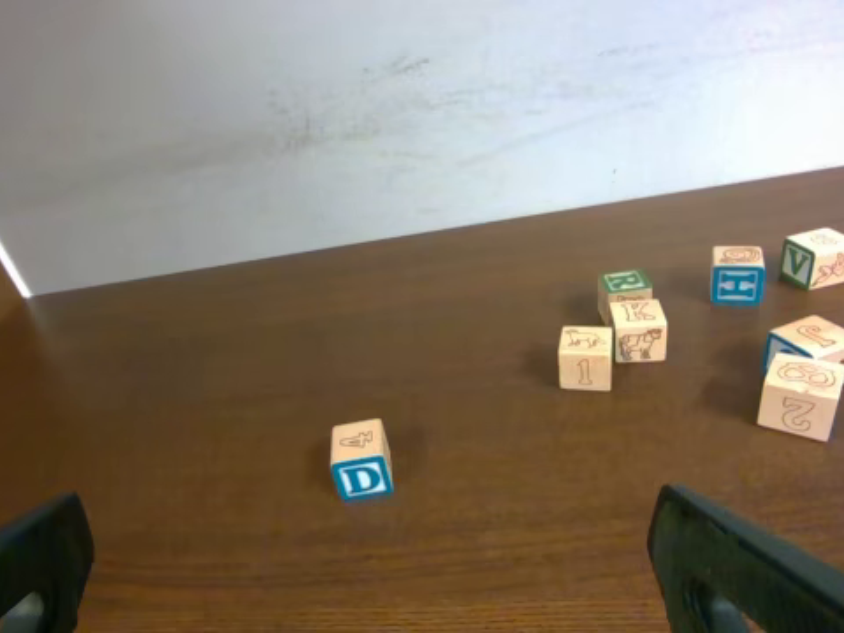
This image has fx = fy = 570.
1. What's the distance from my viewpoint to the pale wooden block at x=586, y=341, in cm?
35.0 cm or so.
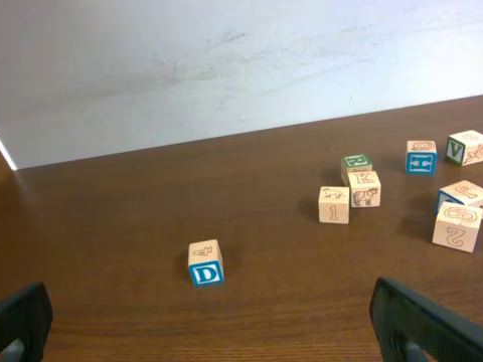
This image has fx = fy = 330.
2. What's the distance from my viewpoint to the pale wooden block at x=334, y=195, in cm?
35.0 cm or so.
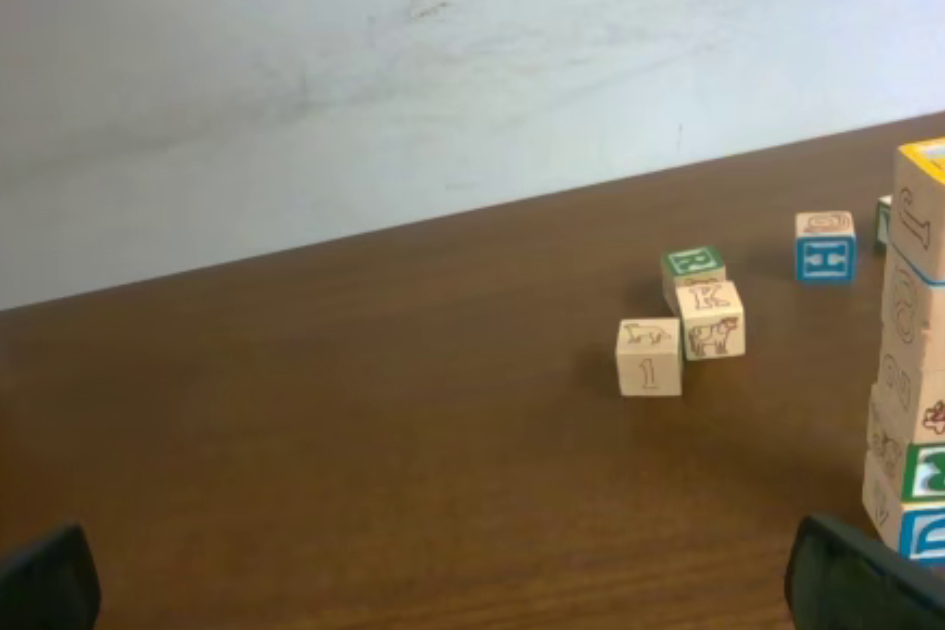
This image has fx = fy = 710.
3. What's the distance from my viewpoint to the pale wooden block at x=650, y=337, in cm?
35.7 cm or so.
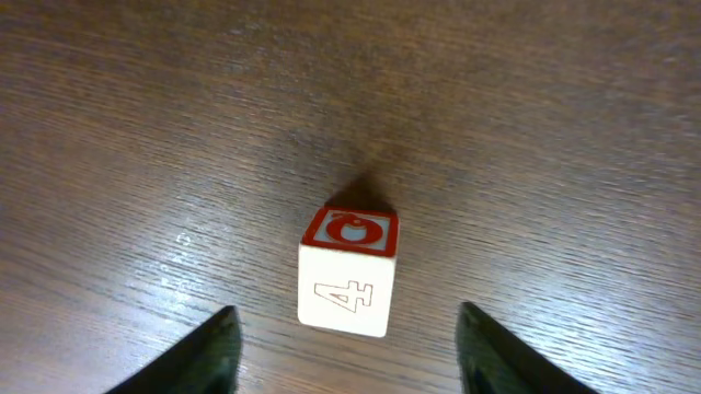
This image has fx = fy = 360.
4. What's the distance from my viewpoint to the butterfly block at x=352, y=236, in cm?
11.2 cm or so.
